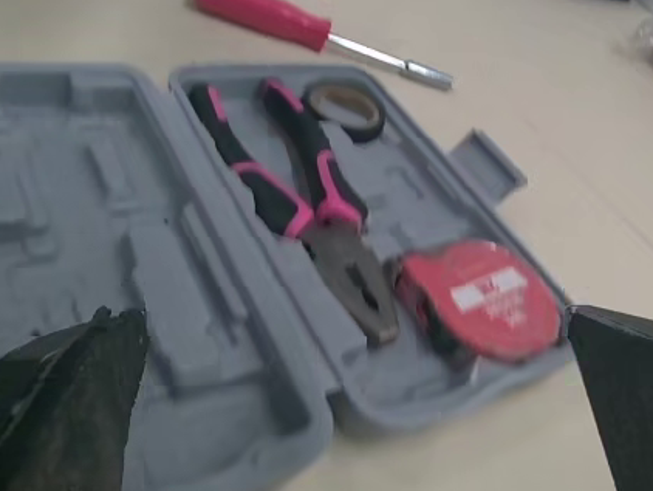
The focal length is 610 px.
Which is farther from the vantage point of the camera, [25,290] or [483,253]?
[483,253]

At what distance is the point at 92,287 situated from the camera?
0.653 ft

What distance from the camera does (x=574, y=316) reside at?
0.320 feet

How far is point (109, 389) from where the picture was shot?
0.080 m

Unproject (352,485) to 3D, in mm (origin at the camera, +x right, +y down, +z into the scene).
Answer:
(8, 75, 187)

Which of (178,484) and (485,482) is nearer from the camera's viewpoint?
(178,484)

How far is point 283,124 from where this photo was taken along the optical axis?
0.293 metres

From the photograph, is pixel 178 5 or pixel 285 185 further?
pixel 178 5

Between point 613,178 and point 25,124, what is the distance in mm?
339

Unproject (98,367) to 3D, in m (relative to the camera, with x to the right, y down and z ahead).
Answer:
(-0.029, 0.016, 0.076)

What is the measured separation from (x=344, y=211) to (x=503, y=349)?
0.269 feet

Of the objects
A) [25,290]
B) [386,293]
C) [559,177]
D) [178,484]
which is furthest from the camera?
[559,177]

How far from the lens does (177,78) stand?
284 millimetres

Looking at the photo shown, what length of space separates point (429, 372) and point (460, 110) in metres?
0.218

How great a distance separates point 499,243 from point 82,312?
17.8 cm

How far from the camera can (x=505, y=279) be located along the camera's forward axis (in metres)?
0.248

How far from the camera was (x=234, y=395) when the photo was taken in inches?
7.36

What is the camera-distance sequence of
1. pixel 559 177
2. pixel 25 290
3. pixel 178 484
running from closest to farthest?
pixel 178 484 < pixel 25 290 < pixel 559 177

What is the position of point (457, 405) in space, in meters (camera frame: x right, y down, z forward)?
(0.043, 0.053, 0.200)

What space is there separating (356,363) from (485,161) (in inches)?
5.28

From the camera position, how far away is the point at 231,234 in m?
0.224

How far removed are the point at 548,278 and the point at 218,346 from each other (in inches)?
5.71

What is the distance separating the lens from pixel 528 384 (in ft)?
0.789
